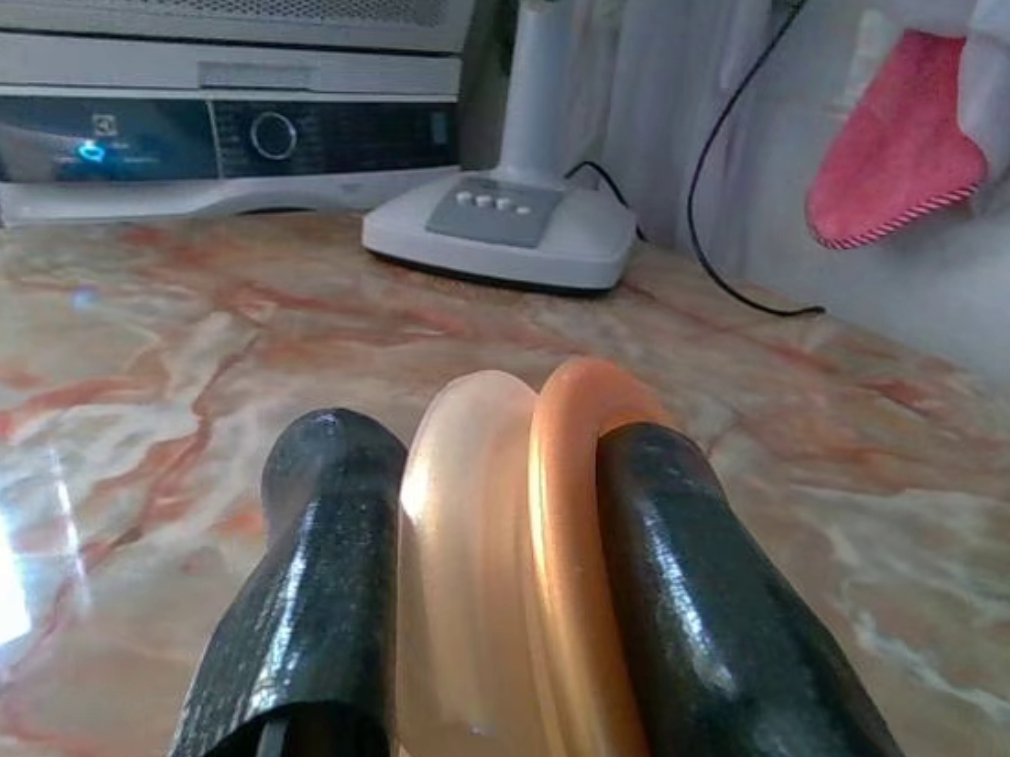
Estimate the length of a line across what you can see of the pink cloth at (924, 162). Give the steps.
True span ≈ 11.5 cm
Edges: (852, 116), (972, 193)
Apparent span = √((972 − 852)² + (193 − 116)²) = 143 px
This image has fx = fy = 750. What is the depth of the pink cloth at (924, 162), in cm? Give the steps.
Depth = focal length × true span ÷ apparent span = 750 × 11.5 ÷ 143 = 60.3 cm
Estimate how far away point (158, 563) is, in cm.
29.8
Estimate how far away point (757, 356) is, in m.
0.539
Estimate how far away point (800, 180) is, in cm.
71.6
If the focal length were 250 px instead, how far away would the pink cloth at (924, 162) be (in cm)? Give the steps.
Depth = focal length × true span ÷ apparent span = 250 × 11.5 ÷ 143 = 20.1 cm
